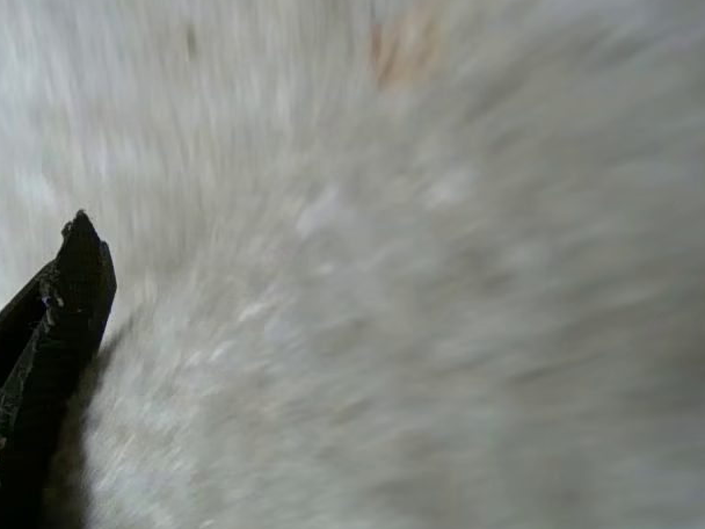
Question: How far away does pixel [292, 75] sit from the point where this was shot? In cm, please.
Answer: Close to 15.4 centimeters.

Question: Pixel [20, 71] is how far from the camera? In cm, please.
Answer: Close to 22.5 centimeters.

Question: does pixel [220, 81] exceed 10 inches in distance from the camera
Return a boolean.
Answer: False

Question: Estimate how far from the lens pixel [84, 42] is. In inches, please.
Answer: Roughly 7.7 inches from the viewpoint.

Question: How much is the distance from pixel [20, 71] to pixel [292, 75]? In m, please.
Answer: ~0.115 meters

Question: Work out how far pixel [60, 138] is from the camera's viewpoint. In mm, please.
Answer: Roughly 227 millimeters from the viewpoint.

